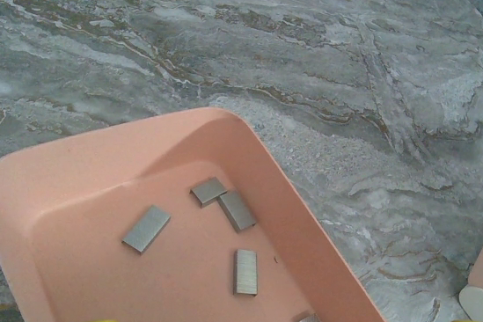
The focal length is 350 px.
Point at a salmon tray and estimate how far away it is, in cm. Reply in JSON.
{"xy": [345, 281], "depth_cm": 18.1}
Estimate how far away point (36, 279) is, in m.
0.163
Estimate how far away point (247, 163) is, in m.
0.209
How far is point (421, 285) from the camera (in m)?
0.249
